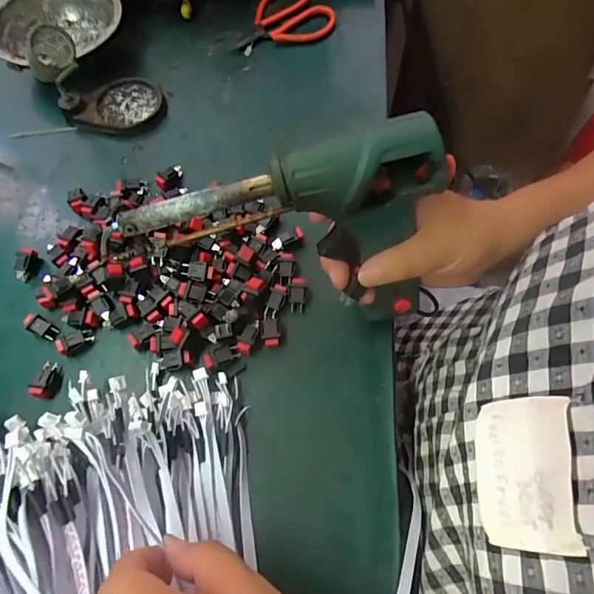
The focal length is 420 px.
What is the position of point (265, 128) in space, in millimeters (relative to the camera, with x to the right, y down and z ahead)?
(-30, -160, 405)

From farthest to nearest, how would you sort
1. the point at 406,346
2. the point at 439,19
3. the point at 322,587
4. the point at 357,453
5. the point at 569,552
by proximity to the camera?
the point at 439,19 → the point at 406,346 → the point at 357,453 → the point at 322,587 → the point at 569,552

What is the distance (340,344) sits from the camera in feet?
1.010

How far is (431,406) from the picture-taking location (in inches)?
11.97

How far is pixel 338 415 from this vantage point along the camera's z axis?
0.294 metres

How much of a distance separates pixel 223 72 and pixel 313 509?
397 millimetres

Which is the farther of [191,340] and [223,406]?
[191,340]

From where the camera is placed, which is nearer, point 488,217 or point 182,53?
point 488,217

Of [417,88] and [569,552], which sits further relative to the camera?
[417,88]

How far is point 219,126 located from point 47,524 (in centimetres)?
33.5

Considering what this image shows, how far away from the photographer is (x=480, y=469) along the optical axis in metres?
0.188

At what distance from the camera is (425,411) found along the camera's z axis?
1.022 feet

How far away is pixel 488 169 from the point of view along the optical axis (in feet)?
3.117

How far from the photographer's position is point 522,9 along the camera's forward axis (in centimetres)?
65.6

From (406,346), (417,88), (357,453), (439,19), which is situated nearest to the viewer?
(357,453)

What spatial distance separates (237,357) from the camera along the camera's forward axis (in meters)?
0.306

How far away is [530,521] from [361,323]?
17.1cm

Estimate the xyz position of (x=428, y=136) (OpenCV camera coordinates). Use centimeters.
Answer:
(6.5, -7.9, 20.9)

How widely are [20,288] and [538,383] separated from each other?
0.361 meters

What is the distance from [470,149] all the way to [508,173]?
12.2cm

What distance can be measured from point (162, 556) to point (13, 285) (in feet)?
0.807

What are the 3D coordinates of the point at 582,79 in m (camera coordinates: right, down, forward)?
(0.529, -0.403, 0.787)

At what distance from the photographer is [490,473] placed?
0.182m
